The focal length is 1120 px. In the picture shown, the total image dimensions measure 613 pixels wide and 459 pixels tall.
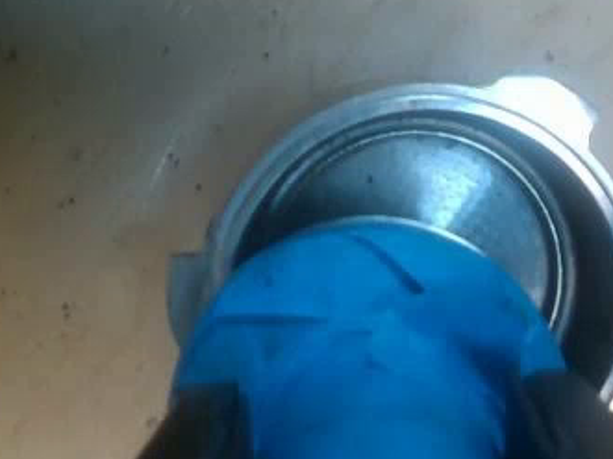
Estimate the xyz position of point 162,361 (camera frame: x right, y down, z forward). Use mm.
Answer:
(-23, 21, 181)

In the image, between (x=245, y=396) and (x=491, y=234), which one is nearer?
(x=245, y=396)

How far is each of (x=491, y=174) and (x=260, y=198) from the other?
0.118 feet

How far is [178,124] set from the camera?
0.18m

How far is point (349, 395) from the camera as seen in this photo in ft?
0.36

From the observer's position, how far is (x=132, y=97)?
0.18 meters

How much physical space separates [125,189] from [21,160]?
0.02 m

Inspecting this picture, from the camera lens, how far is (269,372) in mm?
122

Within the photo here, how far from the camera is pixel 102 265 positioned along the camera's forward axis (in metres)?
0.18

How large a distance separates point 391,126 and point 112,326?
0.06 meters

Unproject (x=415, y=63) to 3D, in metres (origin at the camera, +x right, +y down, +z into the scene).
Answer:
(0.018, -0.027, 0.183)

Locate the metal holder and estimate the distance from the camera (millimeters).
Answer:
(591,202), 159 millimeters

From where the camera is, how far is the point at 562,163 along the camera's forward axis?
6.29 inches

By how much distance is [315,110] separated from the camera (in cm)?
18.2

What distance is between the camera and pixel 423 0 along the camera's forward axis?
182 mm

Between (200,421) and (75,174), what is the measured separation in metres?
0.08
